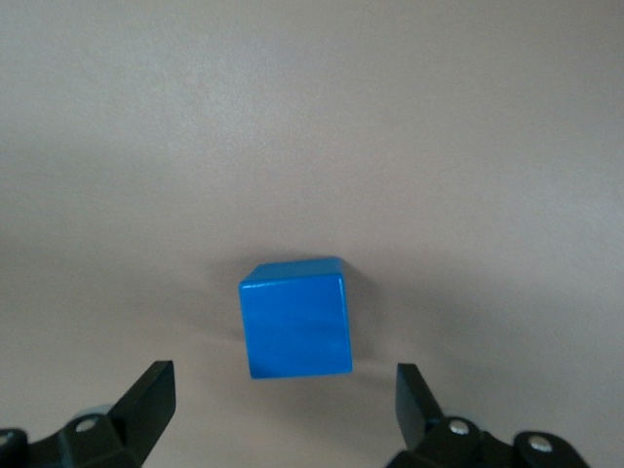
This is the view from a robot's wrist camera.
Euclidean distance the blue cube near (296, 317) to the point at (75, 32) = 20.6 centimeters
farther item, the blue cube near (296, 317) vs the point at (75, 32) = the point at (75, 32)
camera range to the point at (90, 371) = 24.0 centimeters
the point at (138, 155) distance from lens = 22.2 centimeters
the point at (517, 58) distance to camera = 20.5 centimeters
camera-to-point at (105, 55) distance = 21.6 centimeters
